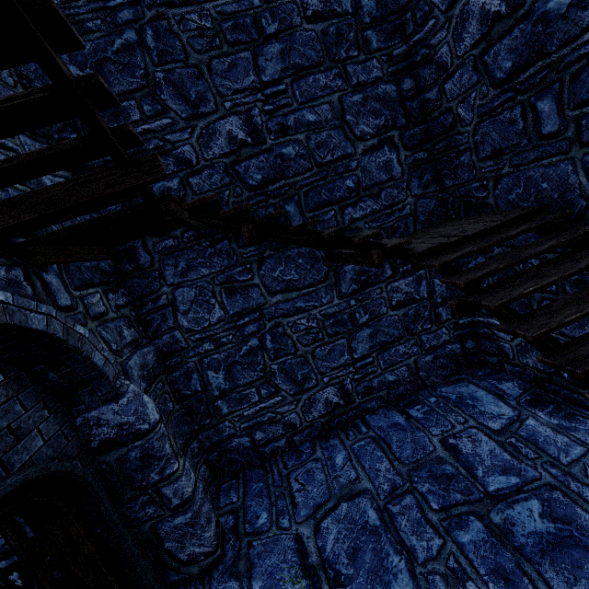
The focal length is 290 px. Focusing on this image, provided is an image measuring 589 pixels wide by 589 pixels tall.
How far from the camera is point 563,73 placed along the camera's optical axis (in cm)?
322

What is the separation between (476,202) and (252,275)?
4001mm

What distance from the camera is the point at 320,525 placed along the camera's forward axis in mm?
4176

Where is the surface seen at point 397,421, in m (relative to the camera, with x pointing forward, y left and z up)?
(5.57, -1.94, -2.41)

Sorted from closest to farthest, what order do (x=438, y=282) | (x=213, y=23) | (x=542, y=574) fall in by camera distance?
(x=542, y=574)
(x=213, y=23)
(x=438, y=282)

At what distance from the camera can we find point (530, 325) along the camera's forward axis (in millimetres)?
2564

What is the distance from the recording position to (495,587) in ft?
9.73

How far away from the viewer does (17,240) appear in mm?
2945

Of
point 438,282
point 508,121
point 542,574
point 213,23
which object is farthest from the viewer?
point 438,282

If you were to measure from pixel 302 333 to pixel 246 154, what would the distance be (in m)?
3.26

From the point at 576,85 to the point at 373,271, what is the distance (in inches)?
134

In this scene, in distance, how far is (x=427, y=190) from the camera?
5504 millimetres

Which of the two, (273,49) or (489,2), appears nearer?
(489,2)

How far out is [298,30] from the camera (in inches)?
187

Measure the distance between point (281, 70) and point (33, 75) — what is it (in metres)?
3.56

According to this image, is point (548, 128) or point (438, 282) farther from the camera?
point (438, 282)

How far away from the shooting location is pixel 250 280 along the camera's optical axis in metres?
5.19

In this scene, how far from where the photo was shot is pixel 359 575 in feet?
11.3

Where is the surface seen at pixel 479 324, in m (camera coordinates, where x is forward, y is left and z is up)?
(5.91, -3.71, -0.60)

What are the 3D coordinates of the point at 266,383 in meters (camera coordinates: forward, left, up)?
(5.53, 0.53, -1.67)

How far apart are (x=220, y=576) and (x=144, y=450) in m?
2.09

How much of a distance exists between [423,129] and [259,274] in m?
3.92

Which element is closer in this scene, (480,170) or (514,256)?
(514,256)
